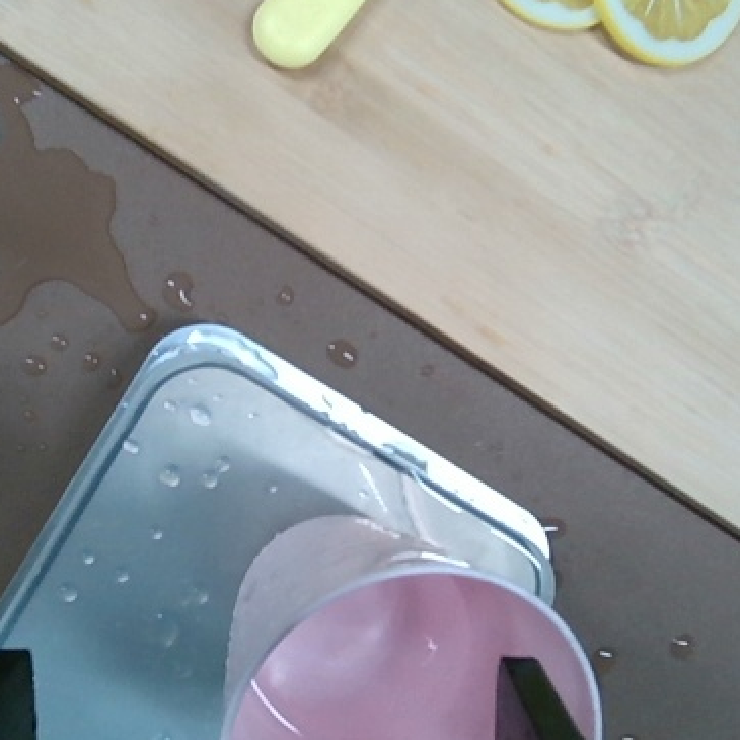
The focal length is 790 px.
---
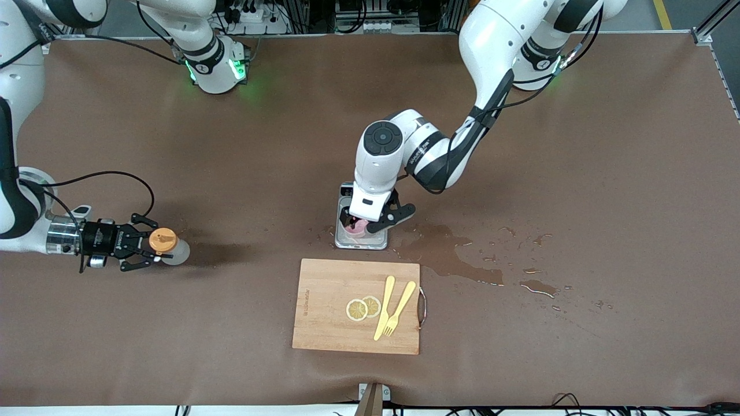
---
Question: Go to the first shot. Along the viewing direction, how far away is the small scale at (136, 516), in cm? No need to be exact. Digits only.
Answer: 22

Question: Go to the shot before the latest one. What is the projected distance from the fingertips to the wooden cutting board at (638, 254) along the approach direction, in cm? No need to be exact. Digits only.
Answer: 10

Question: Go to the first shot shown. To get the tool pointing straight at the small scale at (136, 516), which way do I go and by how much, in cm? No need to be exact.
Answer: left: 4; up: 3

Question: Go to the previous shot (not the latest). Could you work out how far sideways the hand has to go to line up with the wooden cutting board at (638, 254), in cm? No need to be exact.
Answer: right: 12

